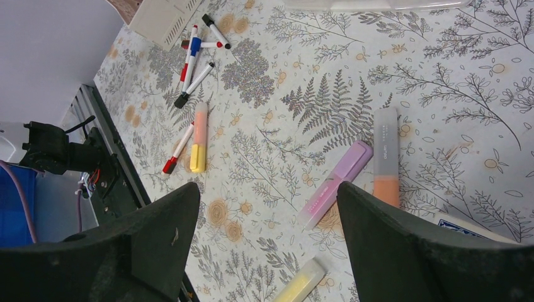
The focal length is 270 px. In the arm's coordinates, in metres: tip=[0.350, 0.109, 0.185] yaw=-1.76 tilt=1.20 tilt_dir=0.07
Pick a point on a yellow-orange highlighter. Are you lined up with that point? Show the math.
Yellow-orange highlighter: pixel (299, 287)
Spot straight below the gripper: (361, 205)
Offset right in the picture: about -0.073 m
Offset up in the picture: about -0.089 m
Picture right, in the arm's axes = (cos(yaw), sin(yaw)) = (cos(-1.76), sin(-1.76)) = (-0.188, -0.982)
Picture up, in the arm's axes = (-sin(yaw), cos(yaw)) = (0.982, -0.188)
Move = offset right * picture right + offset up * picture up = -0.073 * (-0.188, -0.982) + (-0.089) * (0.982, -0.188) = (-0.074, 0.088) m
New position = tip + move = (0.350, 0.109) + (-0.074, 0.088) = (0.276, 0.197) m
Length of the move = sqrt((-0.074)^2 + 0.088^2) = 0.115 m
Lined up (within 0.02 m)? 0.115 >= 0.02, so no
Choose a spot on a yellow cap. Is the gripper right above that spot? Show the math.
Yellow cap: pixel (197, 165)
Spot straight below the gripper: (361, 205)
Offset right in the picture: about -0.245 m
Offset up in the picture: about 0.071 m
Picture right, in the arm's axes = (cos(yaw), sin(yaw)) = (cos(-1.76), sin(-1.76)) = (-0.188, -0.982)
Picture up, in the arm's axes = (-sin(yaw), cos(yaw)) = (0.982, -0.188)
Move = offset right * picture right + offset up * picture up = -0.245 * (-0.188, -0.982) + 0.071 * (0.982, -0.188) = (0.116, 0.227) m
New position = tip + move = (0.350, 0.109) + (0.116, 0.227) = (0.466, 0.336) m
Length of the move = sqrt(0.116^2 + 0.227^2) = 0.255 m
Lined up (within 0.02 m)? 0.255 >= 0.02, so no
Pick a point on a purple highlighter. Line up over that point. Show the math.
Purple highlighter: pixel (354, 160)
Spot straight below the gripper: (361, 205)
Offset right in the picture: about 0.002 m
Offset up in the picture: about 0.046 m
Picture right, in the arm's axes = (cos(yaw), sin(yaw)) = (cos(-1.76), sin(-1.76)) = (-0.188, -0.982)
Picture up, in the arm's axes = (-sin(yaw), cos(yaw)) = (0.982, -0.188)
Move = offset right * picture right + offset up * picture up = 0.002 * (-0.188, -0.982) + 0.046 * (0.982, -0.188) = (0.045, -0.011) m
New position = tip + move = (0.350, 0.109) + (0.045, -0.011) = (0.395, 0.098) m
Length of the move = sqrt(0.045^2 + (-0.011)^2) = 0.046 m
Lined up already (within 0.02 m)? 0.046 >= 0.02, so no
